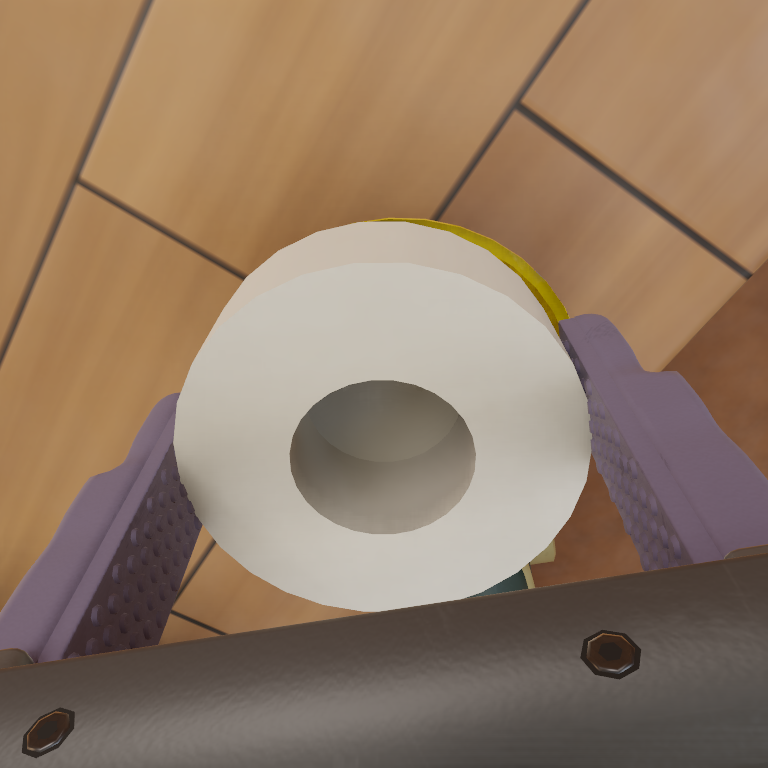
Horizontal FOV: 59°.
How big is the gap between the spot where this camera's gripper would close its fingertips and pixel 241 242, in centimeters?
7.3

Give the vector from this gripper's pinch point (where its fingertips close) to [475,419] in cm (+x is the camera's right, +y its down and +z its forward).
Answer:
(1.7, 0.4, -2.7)

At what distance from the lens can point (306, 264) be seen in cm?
11.7

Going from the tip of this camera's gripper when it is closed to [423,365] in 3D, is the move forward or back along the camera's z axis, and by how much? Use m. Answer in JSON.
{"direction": "back", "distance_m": 0.032}

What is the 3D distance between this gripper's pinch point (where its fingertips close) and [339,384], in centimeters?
3.1

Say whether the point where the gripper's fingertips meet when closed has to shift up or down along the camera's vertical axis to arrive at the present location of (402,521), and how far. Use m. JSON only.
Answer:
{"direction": "down", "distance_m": 0.027}

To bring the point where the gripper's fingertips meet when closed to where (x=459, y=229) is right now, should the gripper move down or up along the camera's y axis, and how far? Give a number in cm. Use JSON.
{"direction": "up", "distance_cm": 3.6}

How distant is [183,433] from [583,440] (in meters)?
0.076

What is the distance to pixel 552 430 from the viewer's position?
0.127m

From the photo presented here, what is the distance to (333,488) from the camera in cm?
14.7

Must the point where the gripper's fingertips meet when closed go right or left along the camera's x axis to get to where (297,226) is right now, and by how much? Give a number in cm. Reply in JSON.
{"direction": "left", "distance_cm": 2.4}

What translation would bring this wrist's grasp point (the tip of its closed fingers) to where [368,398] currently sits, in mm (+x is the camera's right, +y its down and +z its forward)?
(-3, 1, 1)

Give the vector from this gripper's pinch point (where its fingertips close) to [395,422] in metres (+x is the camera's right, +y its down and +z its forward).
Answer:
(0.003, 0.007, 0.004)

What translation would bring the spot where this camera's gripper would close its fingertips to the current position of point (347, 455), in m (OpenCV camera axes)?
(-0.008, 0.015, 0.008)

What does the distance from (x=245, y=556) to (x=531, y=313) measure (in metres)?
0.077

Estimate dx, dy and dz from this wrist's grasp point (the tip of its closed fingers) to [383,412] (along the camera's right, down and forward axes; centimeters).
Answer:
(0.0, 0.4, 0.3)

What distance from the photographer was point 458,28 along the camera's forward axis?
0.169 m

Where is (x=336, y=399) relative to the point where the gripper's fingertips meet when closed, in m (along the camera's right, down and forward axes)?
(-0.011, 0.001, 0.001)

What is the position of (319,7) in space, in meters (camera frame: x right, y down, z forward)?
(-0.016, -0.093, 0.167)

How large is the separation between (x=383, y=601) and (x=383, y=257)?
0.077 meters
